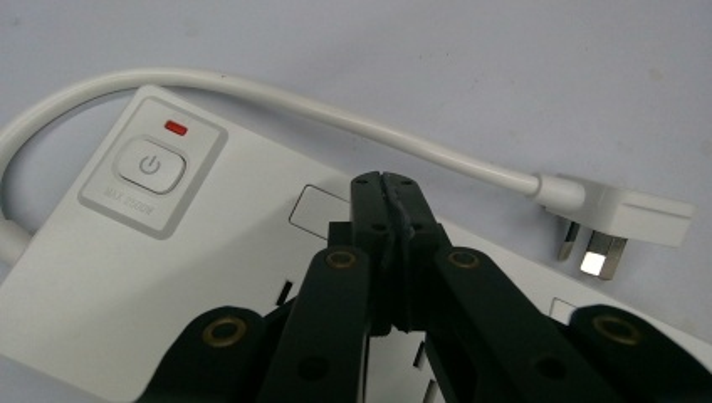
power strip in frame	Yes
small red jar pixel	Not in view
distance between the spot at (266, 350) and the spot at (267, 239) (centimeters)	5.3
depth of the spot at (486, 116) (centimeters)	16.0
